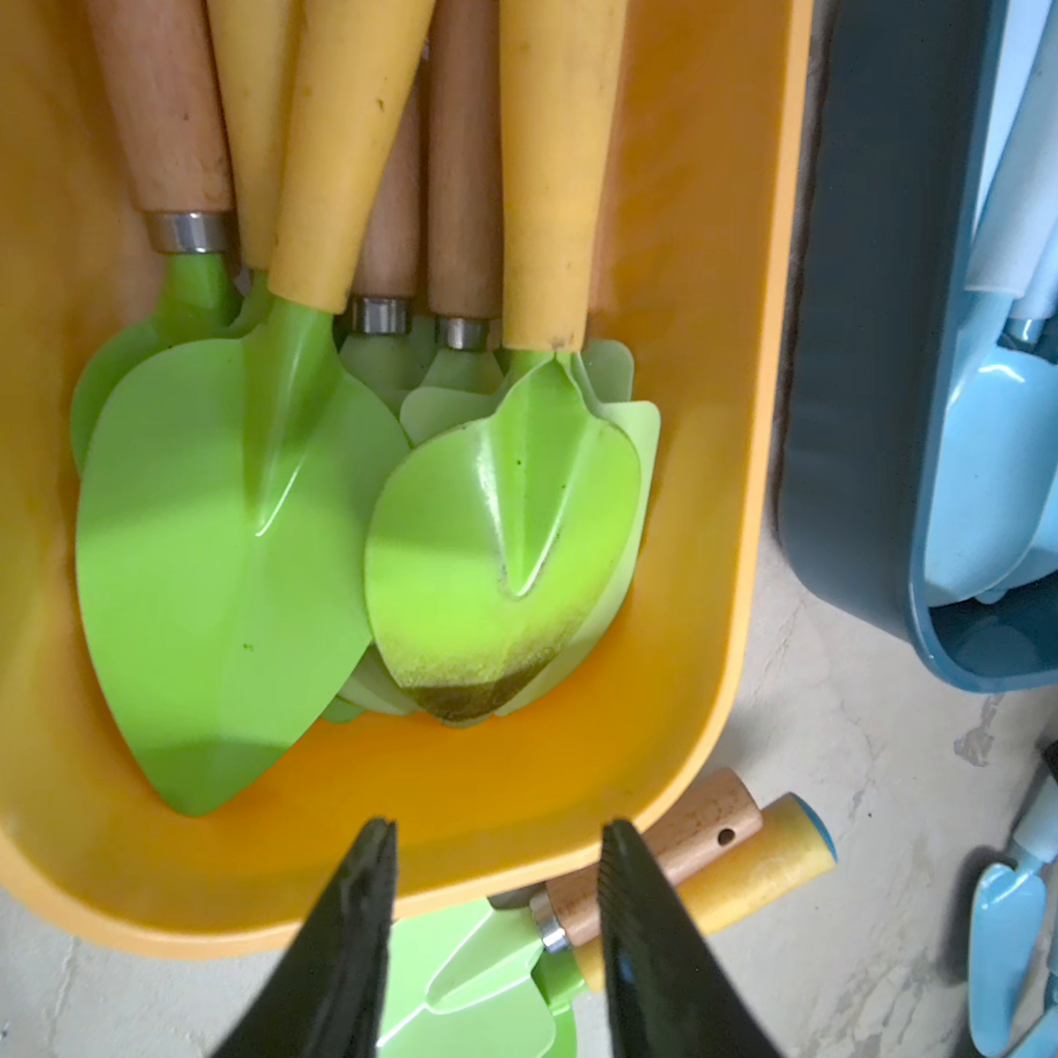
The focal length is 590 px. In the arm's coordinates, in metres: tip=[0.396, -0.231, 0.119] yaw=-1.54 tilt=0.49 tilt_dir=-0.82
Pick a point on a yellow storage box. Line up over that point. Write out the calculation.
Yellow storage box: at (684, 734)
Going straight down, the gripper lands at: (423, 686)
Error right in the picture ≈ 0.060 m
Error up in the picture ≈ -0.011 m
Picture right, in the arm's axes = (cos(yaw), sin(yaw)) = (cos(-1.54), sin(-1.54)) = (0.031, -1.000)
Picture up, in the arm's axes = (-sin(yaw), cos(yaw)) = (1.000, 0.031)
Move = error right × picture right + error up × picture up = 0.060 × (0.031, -1.000) + (-0.011) × (1.000, 0.031) = (-0.009, -0.060) m
Goal = tip + move = (0.396, -0.231) + (-0.009, -0.060) = (0.387, -0.291) m
Distance to move = √((-0.009)² + (-0.060)²) = 0.061 m
Already lined up (within 0.02 m)? 0.061 ≥ 0.02, so no
